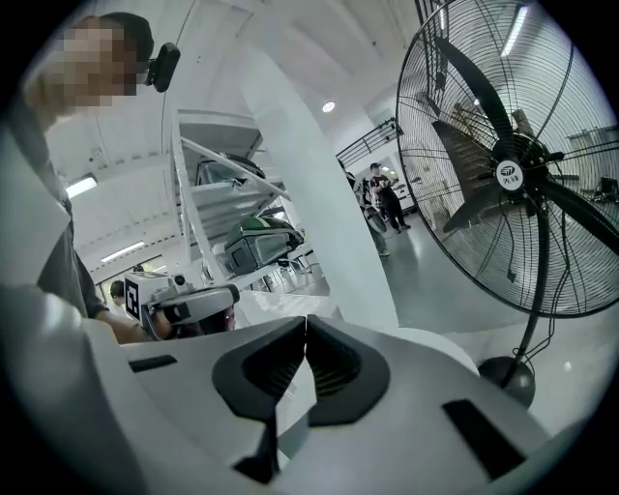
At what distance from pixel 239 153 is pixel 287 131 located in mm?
535

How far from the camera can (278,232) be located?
0.705 meters

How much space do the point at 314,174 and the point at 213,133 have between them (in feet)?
2.208

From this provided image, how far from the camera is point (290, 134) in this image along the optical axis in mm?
615

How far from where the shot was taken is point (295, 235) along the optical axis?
834 millimetres

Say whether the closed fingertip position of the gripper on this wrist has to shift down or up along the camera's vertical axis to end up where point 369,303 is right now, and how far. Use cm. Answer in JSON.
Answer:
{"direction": "down", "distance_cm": 23.6}

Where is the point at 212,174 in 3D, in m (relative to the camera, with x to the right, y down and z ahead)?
(-0.456, -0.322, 0.570)

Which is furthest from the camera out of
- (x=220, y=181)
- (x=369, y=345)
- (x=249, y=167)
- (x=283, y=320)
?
(x=249, y=167)

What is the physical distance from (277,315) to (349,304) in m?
0.576

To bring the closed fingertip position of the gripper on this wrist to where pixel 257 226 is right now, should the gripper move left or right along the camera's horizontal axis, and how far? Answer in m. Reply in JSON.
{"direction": "left", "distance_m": 0.230}

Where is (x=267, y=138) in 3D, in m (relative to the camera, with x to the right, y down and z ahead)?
(-0.231, -0.571, 0.679)

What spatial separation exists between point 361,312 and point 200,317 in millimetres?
717

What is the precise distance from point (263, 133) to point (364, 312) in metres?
1.100

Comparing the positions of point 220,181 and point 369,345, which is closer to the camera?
point 369,345

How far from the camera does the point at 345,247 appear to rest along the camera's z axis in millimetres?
644

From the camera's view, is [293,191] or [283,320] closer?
[283,320]

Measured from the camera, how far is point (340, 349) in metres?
0.067

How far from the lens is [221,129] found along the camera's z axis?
639 millimetres

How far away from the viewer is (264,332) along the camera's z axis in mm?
73

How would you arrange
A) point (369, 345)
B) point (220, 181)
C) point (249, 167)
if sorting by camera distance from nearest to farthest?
point (369, 345)
point (220, 181)
point (249, 167)

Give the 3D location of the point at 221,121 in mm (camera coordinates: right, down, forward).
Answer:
(-504, -694, 604)

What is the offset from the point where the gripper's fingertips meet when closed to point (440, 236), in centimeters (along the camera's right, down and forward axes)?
(48.6, -7.8, 32.2)

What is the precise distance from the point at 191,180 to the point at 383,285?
1.495 meters

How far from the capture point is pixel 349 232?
642mm

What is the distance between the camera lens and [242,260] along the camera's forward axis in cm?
65.9

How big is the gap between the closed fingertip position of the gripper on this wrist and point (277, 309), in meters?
1.131

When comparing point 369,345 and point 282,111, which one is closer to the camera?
point 369,345
